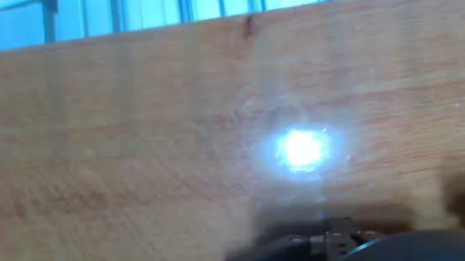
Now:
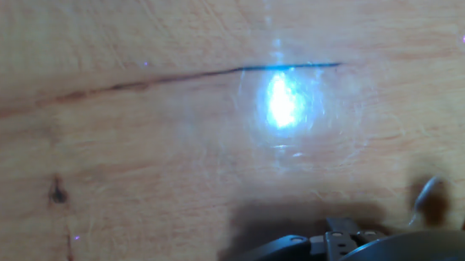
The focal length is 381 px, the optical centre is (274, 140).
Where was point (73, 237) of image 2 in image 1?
out of view
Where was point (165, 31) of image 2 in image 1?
[154, 255]
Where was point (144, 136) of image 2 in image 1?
out of view
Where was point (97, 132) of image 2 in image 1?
out of view
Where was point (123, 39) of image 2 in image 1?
out of view
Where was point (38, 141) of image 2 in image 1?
out of view
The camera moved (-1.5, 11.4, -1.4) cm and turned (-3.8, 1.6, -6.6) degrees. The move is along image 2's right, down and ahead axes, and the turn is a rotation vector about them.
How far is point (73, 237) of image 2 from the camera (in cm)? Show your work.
Same point in image 1: out of view, so can't triangulate
Estimated depth ≈ 24.2 cm
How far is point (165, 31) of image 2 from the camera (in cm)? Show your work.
Same point in image 1: (154, 255)
Lens distortion: small
With the camera's turn undone = (154, 255) rotated by (3.8, -1.6, 6.6) degrees = (133, 214)
Disparity in y = 214 - 31 = 183 px
Pixels from centre = 214 - 140 = 74 px
Depth = (focal length * move down - pixels from centre * move ahead) / disparity = (381 * 11.4 - 74 * (-1.4)) / 183 = (4343.4 - (-103.6)) / 183 = 4447 / 183 = 24.3 cm
